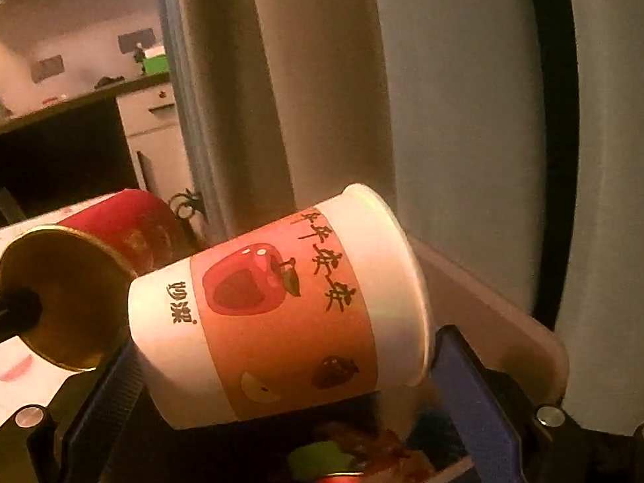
Please work out how wide the white-and-orange cup at (307, 311) is. Round it. Tell me briefly.
2 in, roughly.

closer one? the red paper cup at (72, 272) / the white-and-orange cup at (307, 311)
Tell me briefly.
The white-and-orange cup is in front.

